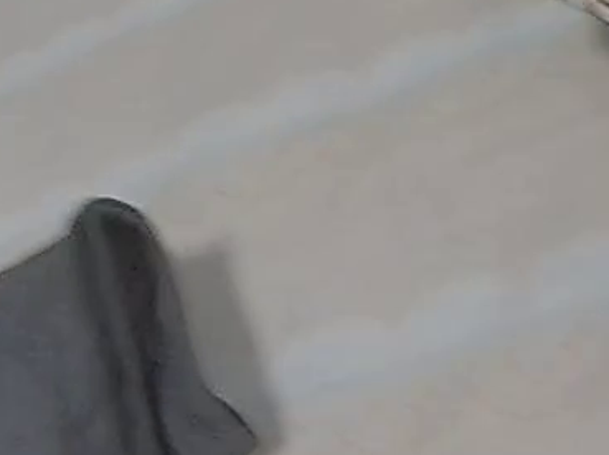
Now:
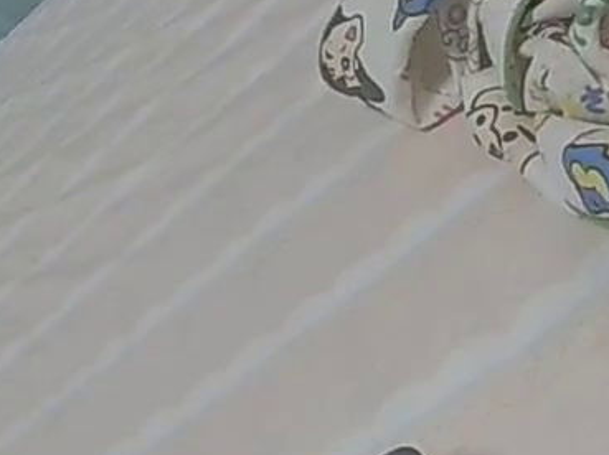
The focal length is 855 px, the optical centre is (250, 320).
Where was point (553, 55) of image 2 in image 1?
out of view
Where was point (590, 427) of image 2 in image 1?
[422, 213]
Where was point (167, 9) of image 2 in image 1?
out of view
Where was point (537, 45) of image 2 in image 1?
out of view
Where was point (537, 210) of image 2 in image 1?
out of view
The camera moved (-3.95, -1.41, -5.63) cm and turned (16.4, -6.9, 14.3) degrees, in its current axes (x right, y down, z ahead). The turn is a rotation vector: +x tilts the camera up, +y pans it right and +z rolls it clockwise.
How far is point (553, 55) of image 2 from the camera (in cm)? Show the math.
In image 1: out of view, so can't triangulate
Estimated depth ≈ 28.0 cm
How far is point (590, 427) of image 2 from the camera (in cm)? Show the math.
In image 1: (422, 213)
Lens distortion: too large to triangulate
Estimated depth ≈ 24.4 cm
